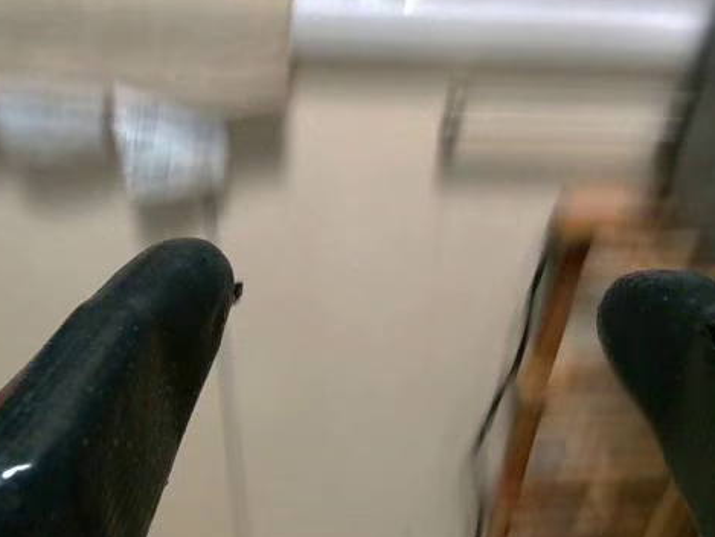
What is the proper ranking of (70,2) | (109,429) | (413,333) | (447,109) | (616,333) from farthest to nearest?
(413,333) > (447,109) > (70,2) > (616,333) > (109,429)

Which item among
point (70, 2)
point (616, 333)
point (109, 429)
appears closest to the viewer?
point (109, 429)

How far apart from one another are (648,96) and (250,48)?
304 mm

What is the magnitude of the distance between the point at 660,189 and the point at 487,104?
162mm

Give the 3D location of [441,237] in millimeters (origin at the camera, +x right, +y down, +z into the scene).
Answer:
(72, -27, 531)

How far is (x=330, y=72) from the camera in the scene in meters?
0.442

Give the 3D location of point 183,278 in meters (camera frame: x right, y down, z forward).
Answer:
(-0.024, 0.001, 0.085)

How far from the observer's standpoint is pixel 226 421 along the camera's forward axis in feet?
2.129

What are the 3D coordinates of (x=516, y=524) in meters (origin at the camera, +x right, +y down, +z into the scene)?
(0.183, 0.295, 0.721)

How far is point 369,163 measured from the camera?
19.14 inches

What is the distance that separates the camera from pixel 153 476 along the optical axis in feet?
0.259

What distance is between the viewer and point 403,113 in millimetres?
464

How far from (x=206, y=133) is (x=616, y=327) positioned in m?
0.406

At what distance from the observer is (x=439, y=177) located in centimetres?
49.6

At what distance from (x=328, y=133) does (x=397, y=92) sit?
6.1 cm

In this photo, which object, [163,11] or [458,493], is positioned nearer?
[163,11]

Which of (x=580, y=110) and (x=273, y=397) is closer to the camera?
(x=580, y=110)

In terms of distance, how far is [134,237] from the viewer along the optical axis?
507mm

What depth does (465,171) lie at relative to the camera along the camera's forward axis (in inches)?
19.48

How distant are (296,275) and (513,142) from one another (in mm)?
216

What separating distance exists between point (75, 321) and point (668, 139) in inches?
19.63

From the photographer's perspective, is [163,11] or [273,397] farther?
[273,397]

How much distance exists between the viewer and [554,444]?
67.7 cm
